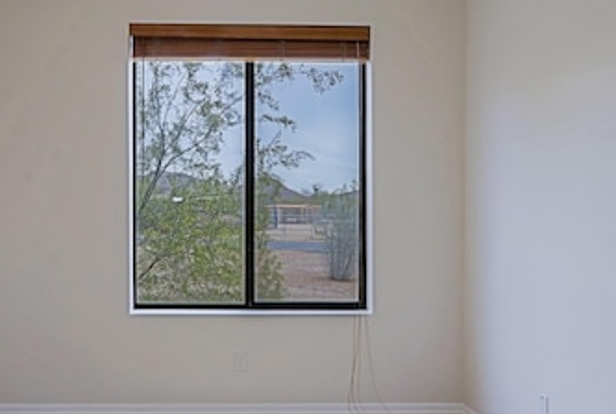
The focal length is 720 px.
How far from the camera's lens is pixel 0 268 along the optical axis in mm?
4186

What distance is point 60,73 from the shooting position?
424cm

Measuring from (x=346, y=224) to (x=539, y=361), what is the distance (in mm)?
1490

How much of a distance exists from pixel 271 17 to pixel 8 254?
2144 mm

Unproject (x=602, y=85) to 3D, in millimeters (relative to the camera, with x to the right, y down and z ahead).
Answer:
(1154, -478, 3009)

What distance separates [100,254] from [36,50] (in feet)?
4.22

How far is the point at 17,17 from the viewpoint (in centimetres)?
421

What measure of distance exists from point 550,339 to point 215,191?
2.11 m

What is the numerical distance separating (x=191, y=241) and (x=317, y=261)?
2.62 ft

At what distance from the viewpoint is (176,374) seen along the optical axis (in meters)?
4.31

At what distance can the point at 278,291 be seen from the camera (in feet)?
14.8

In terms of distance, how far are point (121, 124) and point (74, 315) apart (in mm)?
1185

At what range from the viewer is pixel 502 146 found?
400 centimetres

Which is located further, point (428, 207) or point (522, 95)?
point (428, 207)

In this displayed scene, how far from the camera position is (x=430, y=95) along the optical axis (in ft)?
14.9

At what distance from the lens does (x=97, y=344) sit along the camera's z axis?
167 inches

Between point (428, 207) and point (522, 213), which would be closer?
point (522, 213)

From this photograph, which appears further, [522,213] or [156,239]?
[156,239]

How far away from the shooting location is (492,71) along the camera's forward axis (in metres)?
4.15

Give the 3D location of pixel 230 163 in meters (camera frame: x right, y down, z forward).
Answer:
(-0.49, -0.27, 4.50)

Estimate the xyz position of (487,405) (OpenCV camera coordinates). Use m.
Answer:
(1.00, 1.12, 4.18)
